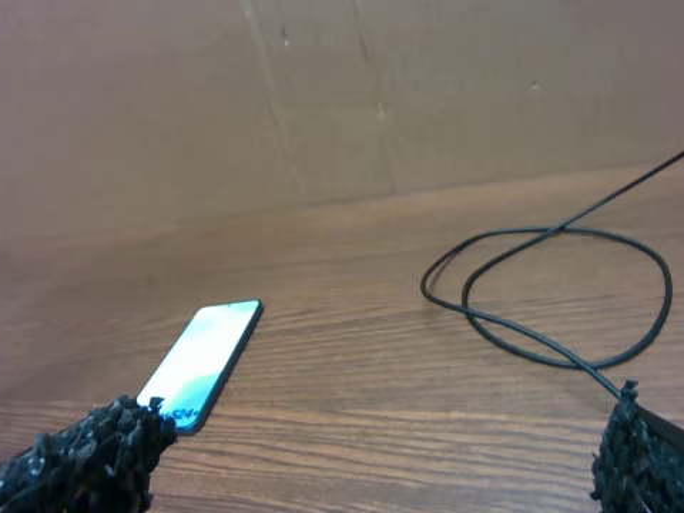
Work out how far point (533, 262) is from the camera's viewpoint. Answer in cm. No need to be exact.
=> 42 centimeters
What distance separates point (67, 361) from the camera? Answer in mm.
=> 506 millimeters
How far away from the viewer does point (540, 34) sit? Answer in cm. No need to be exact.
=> 50 centimeters
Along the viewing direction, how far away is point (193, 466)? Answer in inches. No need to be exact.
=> 13 inches
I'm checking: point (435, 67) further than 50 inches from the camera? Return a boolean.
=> false
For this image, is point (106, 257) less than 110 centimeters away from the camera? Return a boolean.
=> true
